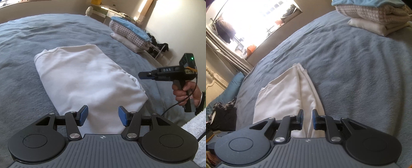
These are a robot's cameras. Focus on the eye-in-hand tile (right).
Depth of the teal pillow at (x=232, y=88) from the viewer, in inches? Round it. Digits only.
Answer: 36
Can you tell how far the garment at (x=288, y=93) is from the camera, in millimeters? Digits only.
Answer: 268
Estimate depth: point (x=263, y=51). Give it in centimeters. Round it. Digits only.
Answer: 162
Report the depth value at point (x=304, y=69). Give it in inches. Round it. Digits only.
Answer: 12
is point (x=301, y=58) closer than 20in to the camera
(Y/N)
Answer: Y
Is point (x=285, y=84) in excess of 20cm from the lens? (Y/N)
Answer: Y
